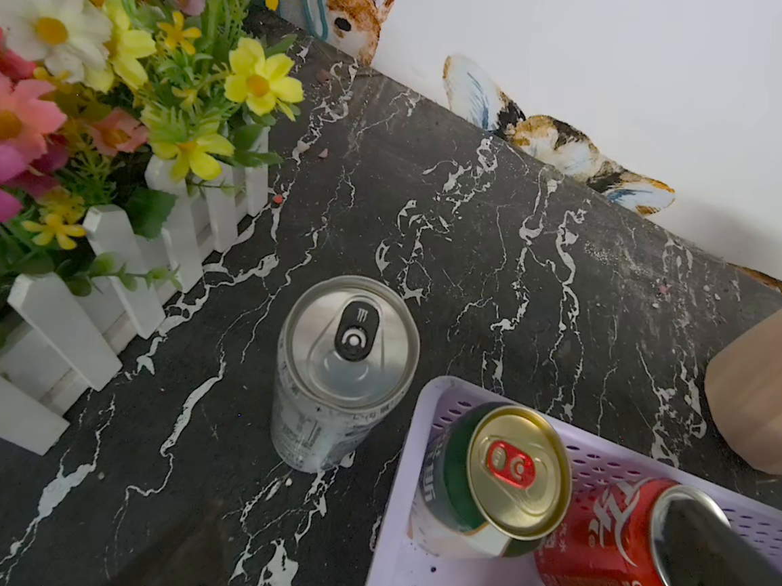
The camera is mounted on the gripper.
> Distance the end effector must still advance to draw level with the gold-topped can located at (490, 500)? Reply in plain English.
I'd say 3.0 inches.
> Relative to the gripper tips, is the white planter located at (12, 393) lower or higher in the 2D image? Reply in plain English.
The white planter located at (12, 393) is higher in the 2D image.
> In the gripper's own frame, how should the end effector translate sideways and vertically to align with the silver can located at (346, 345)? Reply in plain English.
Aligning the claw with the silver can located at (346, 345) in the end effector's frame takes 1.7 inches left and 0.8 inches down.
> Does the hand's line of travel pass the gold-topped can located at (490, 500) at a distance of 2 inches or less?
No.
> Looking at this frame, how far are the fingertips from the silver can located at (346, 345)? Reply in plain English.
Around 3.9 inches, I'd say.
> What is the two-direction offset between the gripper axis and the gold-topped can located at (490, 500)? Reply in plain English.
Move 0.7 inches right and 3.6 inches down.
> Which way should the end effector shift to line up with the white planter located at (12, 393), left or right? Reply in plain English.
Left, as far as I can tell.
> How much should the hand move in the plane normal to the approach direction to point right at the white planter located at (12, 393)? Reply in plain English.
The gripper should go 7.5 inches left and 1.8 inches down.
